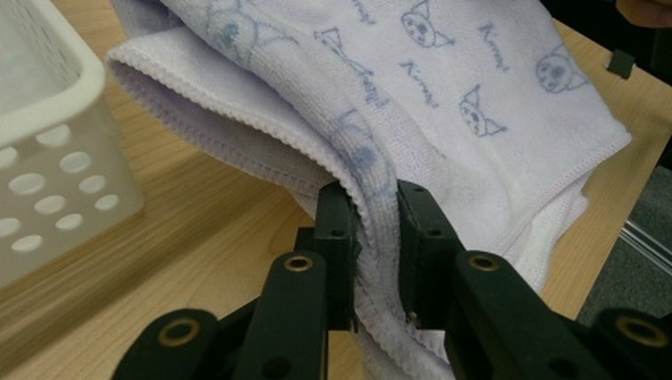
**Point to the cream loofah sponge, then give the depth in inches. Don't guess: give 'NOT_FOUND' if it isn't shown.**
NOT_FOUND

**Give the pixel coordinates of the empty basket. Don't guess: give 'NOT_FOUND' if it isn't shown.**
(48,119)

